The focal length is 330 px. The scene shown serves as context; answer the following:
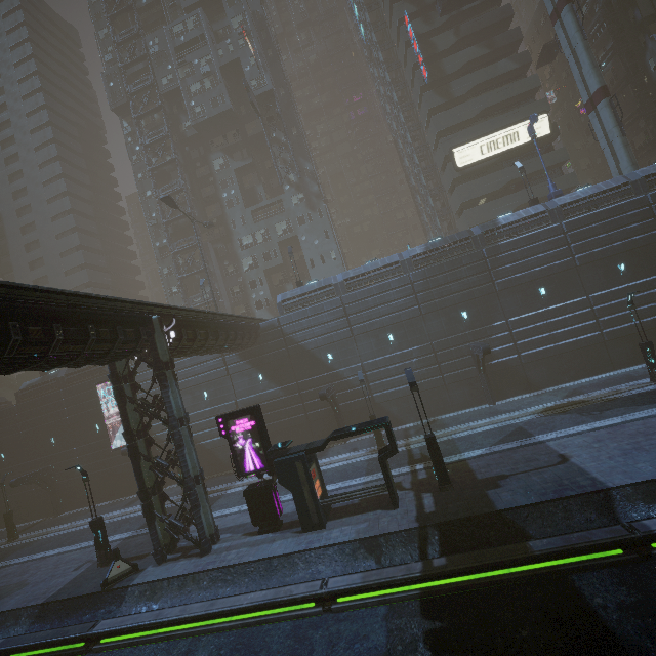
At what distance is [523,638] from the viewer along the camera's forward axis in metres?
8.54

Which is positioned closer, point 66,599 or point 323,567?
point 323,567

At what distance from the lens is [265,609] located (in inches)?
472

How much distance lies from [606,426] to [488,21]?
45.9 meters

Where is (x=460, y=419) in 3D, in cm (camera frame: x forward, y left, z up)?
(2422, -980, -677)

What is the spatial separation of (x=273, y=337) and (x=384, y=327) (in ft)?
32.5

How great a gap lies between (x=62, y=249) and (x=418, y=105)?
5607 centimetres

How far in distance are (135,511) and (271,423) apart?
482 inches

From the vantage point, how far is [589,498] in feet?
38.4

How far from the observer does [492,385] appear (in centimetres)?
2616

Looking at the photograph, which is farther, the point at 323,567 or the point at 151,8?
the point at 151,8

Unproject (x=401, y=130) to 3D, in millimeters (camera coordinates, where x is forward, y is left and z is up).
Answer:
(45219, -10104, 27202)

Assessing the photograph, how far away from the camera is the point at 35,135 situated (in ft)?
172

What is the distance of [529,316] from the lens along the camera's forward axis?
25.6m

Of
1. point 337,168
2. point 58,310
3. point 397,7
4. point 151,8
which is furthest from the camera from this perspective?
point 337,168

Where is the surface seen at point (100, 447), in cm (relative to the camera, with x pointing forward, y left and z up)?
(3228, 2234, -1175)

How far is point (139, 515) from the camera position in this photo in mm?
24859

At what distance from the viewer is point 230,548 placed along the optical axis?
51.0 feet

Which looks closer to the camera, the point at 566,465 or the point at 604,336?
the point at 566,465

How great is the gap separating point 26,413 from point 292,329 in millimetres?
29927

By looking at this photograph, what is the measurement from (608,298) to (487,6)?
126 feet

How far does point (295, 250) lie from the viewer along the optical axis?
48750mm

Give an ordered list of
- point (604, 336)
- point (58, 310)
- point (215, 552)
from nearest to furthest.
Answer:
1. point (58, 310)
2. point (215, 552)
3. point (604, 336)
